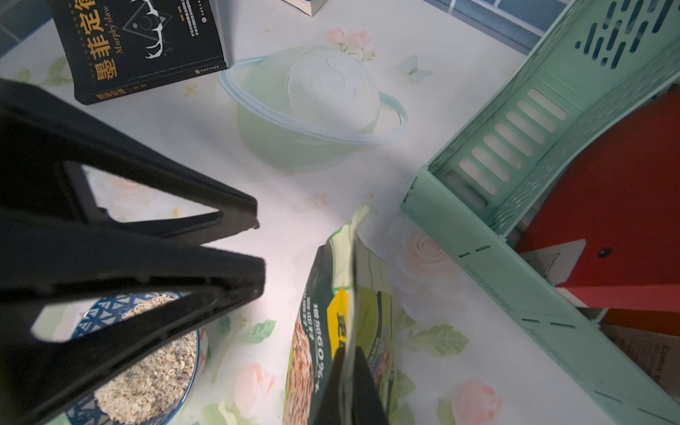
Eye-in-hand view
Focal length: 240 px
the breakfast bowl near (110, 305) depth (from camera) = 22.5 cm
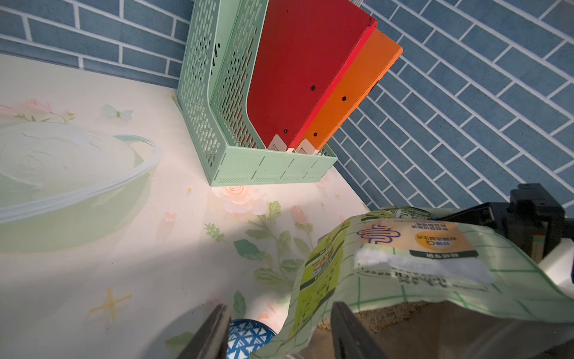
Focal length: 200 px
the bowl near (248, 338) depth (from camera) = 20.5 cm
